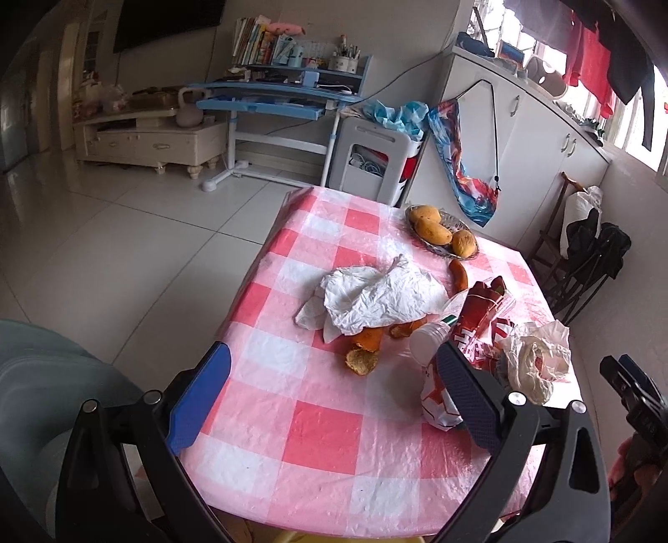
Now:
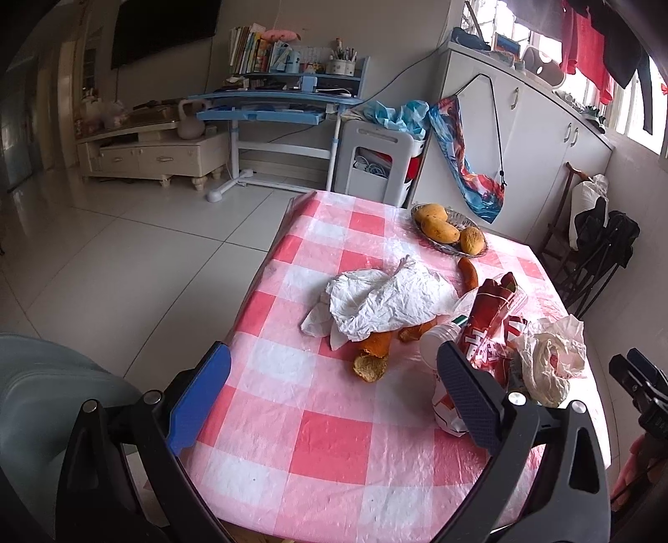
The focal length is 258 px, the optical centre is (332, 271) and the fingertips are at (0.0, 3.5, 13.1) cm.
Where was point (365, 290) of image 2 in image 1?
[359, 286]
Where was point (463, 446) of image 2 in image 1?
[450, 441]
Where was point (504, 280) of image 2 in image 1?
[493, 284]
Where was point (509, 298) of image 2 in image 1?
[498, 300]
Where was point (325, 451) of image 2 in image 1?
[317, 441]
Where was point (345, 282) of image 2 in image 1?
[339, 277]
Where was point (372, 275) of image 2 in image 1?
[366, 272]
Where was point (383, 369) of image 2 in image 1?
[374, 364]
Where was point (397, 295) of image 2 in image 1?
[390, 292]
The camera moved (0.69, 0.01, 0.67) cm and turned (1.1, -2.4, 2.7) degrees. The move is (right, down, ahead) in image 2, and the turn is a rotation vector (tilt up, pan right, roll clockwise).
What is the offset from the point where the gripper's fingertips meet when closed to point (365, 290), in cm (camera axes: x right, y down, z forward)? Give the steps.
In image 1: (359, 286)
Lens distortion: small
Corrected for the turn = (359, 286) rotated by (-1.1, 2.4, -2.7) degrees = (371, 290)
Disparity in x = 371 - 365 = 6 px, too small to triangulate
Estimated depth ~ 26.1 cm
Right of the camera = (x - centre x) * depth / focal length = (365 - 332) * 26.1 / 258 = 3.3 cm
Down from the camera = (y - centre y) * depth / focal length = (290 - 271) * 26.1 / 258 = 1.9 cm
Offset = (right, down, depth) - fingertips = (3.3, 1.9, 26.1) - (0.0, 3.5, 13.1) = (3.3, -1.6, 13.0) cm
Between the fingers? no
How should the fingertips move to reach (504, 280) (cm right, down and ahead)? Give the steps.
In image 1: (493, 284)
Lens distortion: too large to triangulate
Estimated depth ~ 18.7 cm
Right of the camera ~ 14.8 cm
Down from the camera ~ 0.8 cm
Offset = (right, down, depth) - fingertips = (14.8, 0.8, 18.7) - (0.0, 3.5, 13.1) = (14.8, -2.7, 5.6) cm
Between the fingers? no
